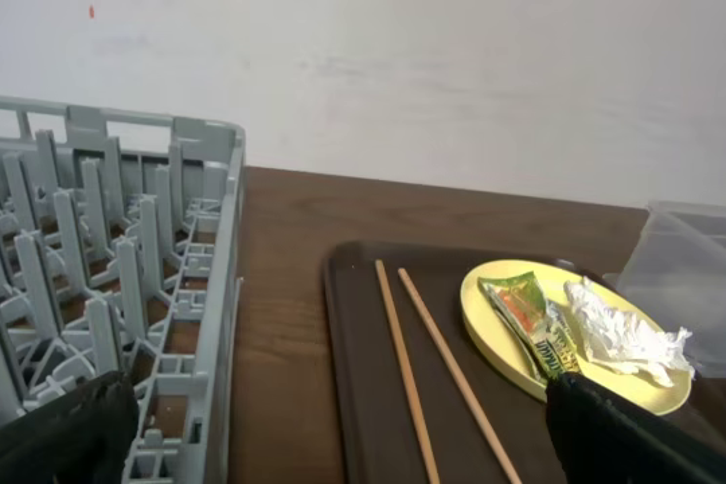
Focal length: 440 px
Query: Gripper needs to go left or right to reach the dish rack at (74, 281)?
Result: Left, no doubt.
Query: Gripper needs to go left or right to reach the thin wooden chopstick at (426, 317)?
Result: Right, no doubt.
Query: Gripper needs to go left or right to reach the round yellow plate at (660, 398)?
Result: Right, no doubt.
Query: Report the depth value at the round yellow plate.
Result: Approximately 12.8 inches.
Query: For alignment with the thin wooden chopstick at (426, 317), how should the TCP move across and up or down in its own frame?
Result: It's 2.9 inches to the right and 5.8 inches down.
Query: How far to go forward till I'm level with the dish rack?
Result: Looks like 7.9 inches.
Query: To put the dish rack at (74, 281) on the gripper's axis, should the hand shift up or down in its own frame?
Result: In gripper coordinates, the vertical direction toward the dish rack at (74, 281) is down.
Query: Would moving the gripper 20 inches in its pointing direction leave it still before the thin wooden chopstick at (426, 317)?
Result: no
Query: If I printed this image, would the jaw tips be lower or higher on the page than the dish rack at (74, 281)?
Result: In the image, the jaw tips appear lower than the dish rack at (74, 281).
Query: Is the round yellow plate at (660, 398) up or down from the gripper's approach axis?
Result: To aim directly at the round yellow plate at (660, 398), the end effector must shift, in its own frame, down.
